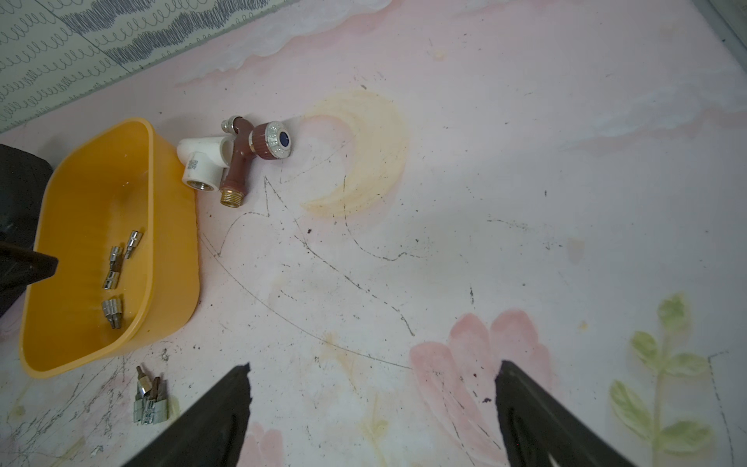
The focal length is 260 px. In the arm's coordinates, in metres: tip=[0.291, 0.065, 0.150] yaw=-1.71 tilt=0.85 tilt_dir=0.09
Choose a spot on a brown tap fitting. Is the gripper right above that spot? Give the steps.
Brown tap fitting: at (265, 141)
Spot straight below the gripper: (412, 351)
Error right in the picture ≈ -0.142 m
Error up in the picture ≈ 0.191 m
Picture right, in the arm's axes = (cos(yaw), sin(yaw)) = (cos(-1.71), sin(-1.71)) = (-0.139, -0.990)
Picture up, in the arm's axes = (-sin(yaw), cos(yaw)) = (0.990, -0.139)
Move = error right · picture right + error up · picture up = -0.142 · (-0.139, -0.990) + 0.191 · (0.990, -0.139) = (0.209, 0.114) m
Goal = tip + move = (0.291, 0.065) + (0.209, 0.114) = (0.500, 0.179) m
Distance to move = √(0.209² + 0.114²) = 0.238 m
Lined up (within 0.02 m)? 0.238 ≥ 0.02, so no
